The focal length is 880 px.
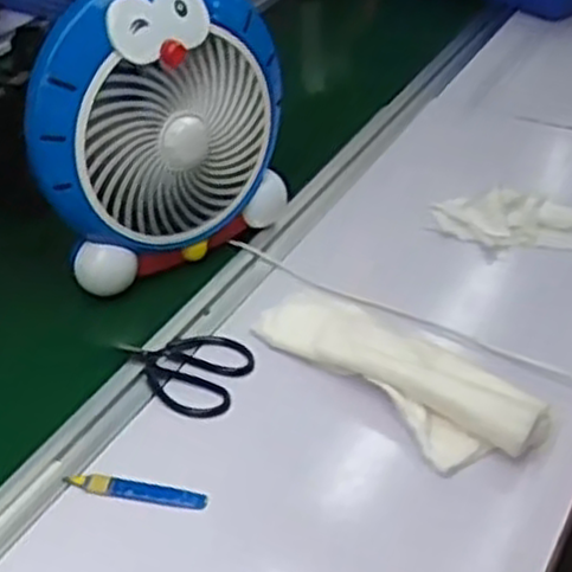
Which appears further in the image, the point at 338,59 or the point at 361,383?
the point at 338,59

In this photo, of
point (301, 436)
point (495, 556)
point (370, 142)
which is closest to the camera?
point (495, 556)

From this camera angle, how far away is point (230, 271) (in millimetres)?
814

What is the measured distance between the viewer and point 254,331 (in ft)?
2.33

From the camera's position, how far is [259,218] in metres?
0.83

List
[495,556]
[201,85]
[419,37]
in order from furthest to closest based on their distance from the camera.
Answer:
[419,37], [201,85], [495,556]

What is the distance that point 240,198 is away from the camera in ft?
2.61

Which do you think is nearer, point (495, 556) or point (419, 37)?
point (495, 556)

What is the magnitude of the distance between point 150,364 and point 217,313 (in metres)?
0.08

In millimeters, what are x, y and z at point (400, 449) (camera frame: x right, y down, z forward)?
(81, 116, 628)

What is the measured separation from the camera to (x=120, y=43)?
664 millimetres

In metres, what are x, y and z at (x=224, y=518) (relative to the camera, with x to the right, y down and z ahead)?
(-0.042, 0.157, 0.587)

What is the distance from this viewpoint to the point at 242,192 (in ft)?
2.60

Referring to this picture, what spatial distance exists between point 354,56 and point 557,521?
3.240ft

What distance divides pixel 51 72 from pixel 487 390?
1.321ft

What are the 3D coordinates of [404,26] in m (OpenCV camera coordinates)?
(0.177, -0.392, 1.381)

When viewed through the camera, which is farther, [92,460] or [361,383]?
[361,383]

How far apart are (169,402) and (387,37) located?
2.957 ft

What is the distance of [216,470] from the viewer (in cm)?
60.7

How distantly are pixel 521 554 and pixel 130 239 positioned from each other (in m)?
0.39

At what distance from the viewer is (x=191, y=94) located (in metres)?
0.71

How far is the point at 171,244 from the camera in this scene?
771 mm

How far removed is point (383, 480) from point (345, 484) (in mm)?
26
